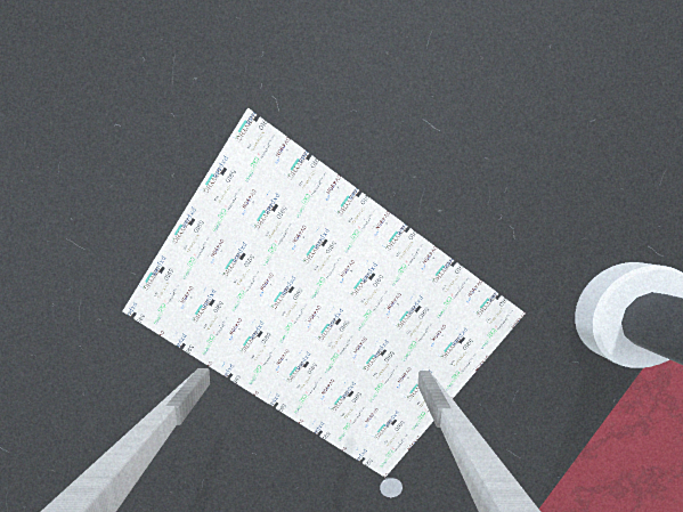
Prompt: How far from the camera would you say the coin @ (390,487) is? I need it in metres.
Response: 0.265 metres

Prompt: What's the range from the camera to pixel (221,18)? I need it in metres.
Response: 0.210 metres

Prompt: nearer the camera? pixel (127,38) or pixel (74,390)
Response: pixel (127,38)

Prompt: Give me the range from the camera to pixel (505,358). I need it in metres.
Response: 0.251 metres

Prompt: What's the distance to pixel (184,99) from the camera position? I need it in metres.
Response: 0.217 metres

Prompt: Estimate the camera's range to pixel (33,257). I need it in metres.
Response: 0.232 metres

